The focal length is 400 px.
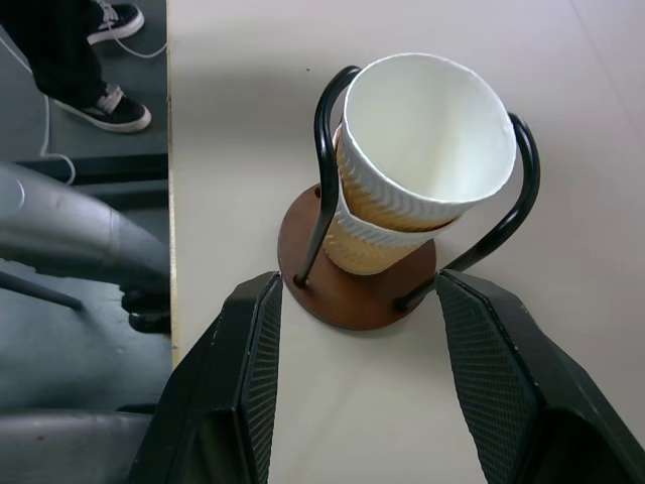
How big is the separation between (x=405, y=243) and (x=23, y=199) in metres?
0.385

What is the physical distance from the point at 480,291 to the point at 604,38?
0.474 metres

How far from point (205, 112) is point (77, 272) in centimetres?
29.3

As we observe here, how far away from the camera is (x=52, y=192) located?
1.363ft

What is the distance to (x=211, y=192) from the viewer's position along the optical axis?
0.274 metres

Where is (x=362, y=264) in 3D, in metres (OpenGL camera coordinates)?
(0.026, -0.013, -0.232)

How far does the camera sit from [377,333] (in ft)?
0.839

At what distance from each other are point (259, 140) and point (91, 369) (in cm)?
88.3

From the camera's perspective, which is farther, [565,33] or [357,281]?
[565,33]

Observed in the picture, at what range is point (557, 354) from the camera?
66 millimetres

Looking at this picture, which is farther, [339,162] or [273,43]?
[273,43]

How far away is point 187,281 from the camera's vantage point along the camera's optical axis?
0.820 feet

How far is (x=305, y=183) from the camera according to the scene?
0.289 m

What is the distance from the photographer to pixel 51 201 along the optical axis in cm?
41.0

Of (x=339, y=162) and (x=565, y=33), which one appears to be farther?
(x=565, y=33)

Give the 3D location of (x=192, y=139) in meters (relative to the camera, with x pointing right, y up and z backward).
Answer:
(-0.091, 0.075, -0.288)

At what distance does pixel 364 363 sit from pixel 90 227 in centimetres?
36.1

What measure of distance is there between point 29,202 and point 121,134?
0.864 metres

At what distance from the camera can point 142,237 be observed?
1.707 feet

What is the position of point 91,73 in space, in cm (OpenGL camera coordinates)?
(-60.0, 45.1, -103.8)

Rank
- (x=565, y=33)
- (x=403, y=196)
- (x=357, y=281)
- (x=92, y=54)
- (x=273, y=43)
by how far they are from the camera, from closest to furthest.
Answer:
1. (x=403, y=196)
2. (x=357, y=281)
3. (x=273, y=43)
4. (x=565, y=33)
5. (x=92, y=54)

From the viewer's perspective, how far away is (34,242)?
39.7 centimetres

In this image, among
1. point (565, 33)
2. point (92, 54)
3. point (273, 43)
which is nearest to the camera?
point (273, 43)
